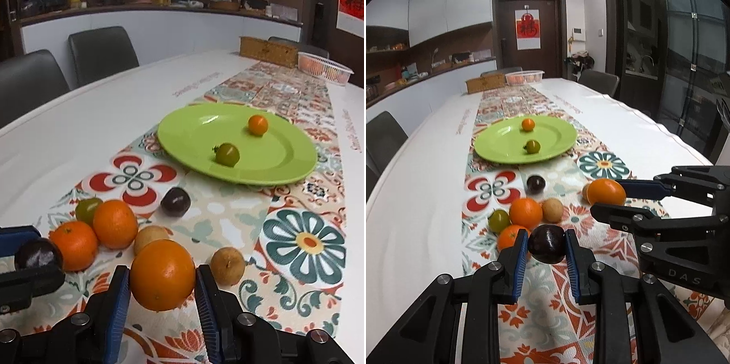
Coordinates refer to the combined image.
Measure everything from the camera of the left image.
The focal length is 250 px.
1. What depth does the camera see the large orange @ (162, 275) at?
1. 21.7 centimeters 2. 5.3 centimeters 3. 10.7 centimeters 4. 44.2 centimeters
3. 10.7 centimeters
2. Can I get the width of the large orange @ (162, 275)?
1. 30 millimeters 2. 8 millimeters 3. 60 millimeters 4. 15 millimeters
1. 30 millimeters
